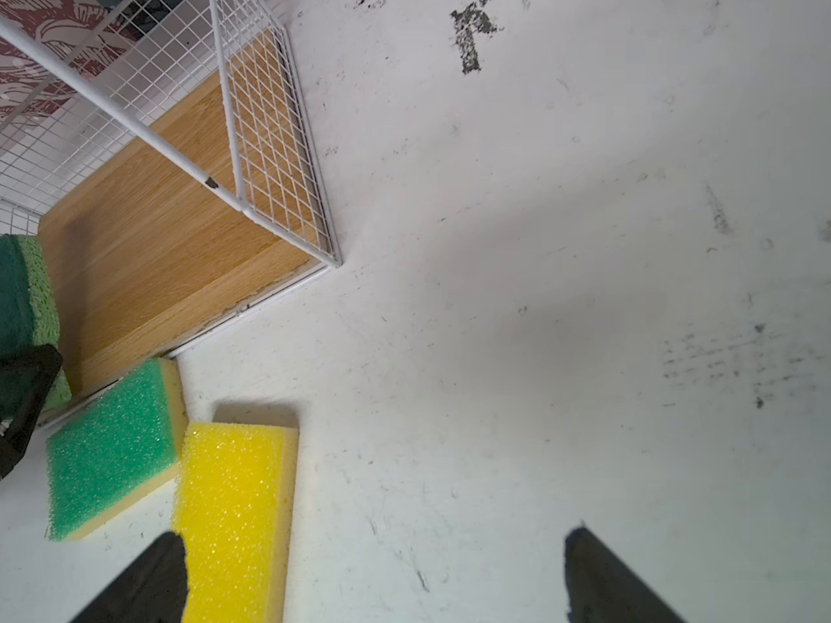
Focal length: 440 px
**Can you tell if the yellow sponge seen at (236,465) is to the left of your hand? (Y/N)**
Y

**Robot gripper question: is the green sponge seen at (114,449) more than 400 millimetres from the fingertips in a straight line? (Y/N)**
N

